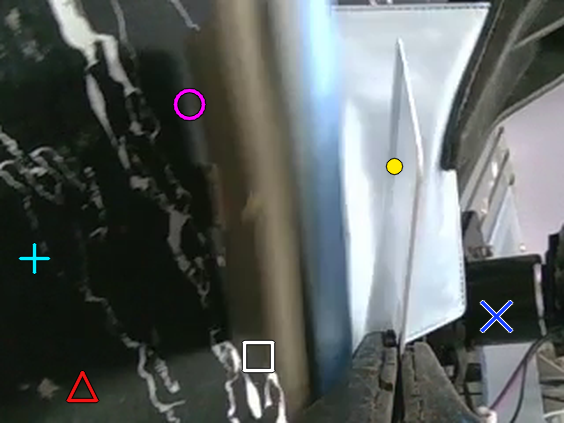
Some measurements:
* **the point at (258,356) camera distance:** 29 centimetres
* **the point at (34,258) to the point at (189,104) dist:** 9 centimetres
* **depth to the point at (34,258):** 20 centimetres
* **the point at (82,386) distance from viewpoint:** 21 centimetres
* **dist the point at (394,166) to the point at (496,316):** 36 centimetres
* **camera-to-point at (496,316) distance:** 50 centimetres
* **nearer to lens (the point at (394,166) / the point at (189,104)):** the point at (394,166)
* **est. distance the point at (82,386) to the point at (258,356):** 9 centimetres
